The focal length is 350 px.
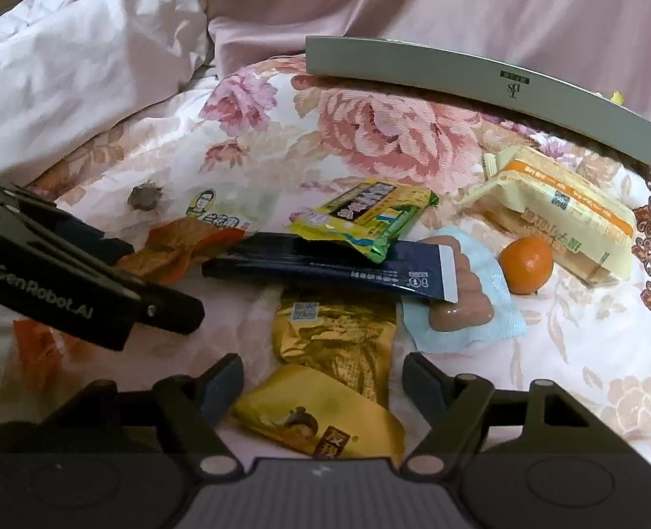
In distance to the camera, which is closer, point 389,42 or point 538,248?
point 538,248

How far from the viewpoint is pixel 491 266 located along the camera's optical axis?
0.620 feet

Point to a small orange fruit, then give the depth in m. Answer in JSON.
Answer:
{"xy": [527, 264], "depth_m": 0.176}

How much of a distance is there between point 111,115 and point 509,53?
1.753ft

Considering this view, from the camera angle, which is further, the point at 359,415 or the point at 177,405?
the point at 359,415

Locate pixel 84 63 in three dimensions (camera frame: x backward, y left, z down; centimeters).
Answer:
(-23.8, 23.0, -19.7)

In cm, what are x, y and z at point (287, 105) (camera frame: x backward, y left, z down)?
(-31.8, 3.7, -15.5)

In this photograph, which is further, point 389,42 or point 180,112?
point 180,112

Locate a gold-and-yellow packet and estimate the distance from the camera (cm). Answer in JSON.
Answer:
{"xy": [320, 418], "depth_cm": 11.7}

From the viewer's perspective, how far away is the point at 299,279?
0.596 ft

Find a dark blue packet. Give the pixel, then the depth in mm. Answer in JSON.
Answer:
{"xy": [334, 266], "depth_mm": 179}

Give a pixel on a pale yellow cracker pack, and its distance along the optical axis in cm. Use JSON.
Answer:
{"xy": [558, 214], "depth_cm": 18.4}

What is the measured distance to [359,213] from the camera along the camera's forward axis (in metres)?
0.198

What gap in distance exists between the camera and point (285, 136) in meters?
0.316

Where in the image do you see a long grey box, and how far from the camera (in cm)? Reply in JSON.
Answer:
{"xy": [486, 85], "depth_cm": 22.8}

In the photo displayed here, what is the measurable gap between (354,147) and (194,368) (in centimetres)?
22.4

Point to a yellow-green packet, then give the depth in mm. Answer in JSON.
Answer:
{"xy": [363, 214], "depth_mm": 198}

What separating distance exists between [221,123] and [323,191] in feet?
0.473

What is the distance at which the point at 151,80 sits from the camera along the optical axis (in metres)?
0.324

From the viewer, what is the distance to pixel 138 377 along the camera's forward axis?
0.463ft

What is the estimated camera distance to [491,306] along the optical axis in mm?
172

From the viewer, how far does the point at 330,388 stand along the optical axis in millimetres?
126

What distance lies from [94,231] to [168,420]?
6.19 inches
